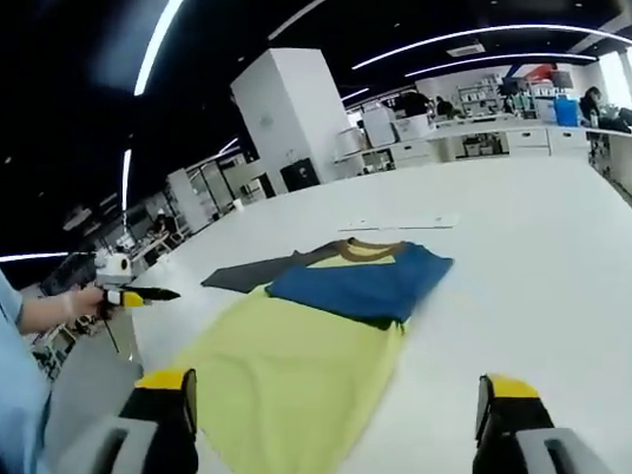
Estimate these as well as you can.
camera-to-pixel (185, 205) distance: 17.6 ft
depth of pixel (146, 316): 2.1 ft
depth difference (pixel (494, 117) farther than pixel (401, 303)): 10.1 ft
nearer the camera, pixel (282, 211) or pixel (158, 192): pixel (282, 211)
